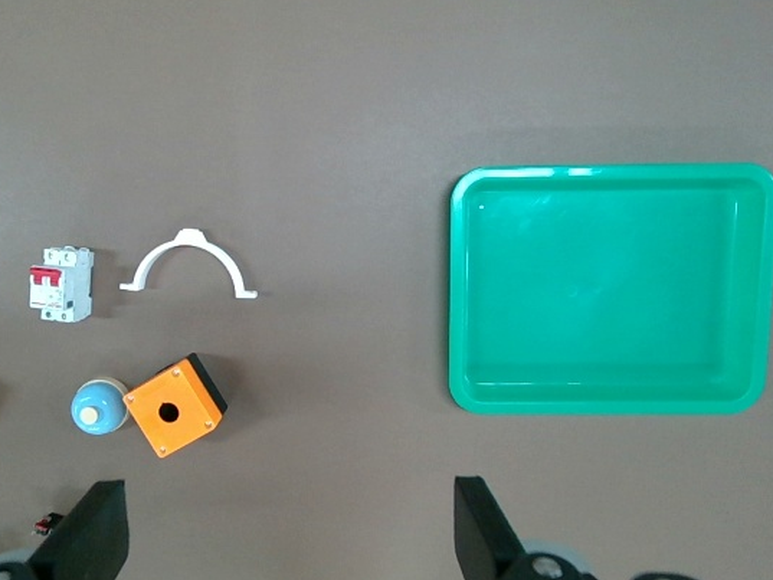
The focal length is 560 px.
Q: To be centred horizontally in the shot, must the green tray at [609, 291] move to the right or to the left?
A: left
Q: To bring the green tray at [609, 291] to the circuit breaker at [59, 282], should the robot move it toward the left or the right side of the image?
A: left
Q: Is the width of the circuit breaker under 0.13 m? (yes/no)
A: yes
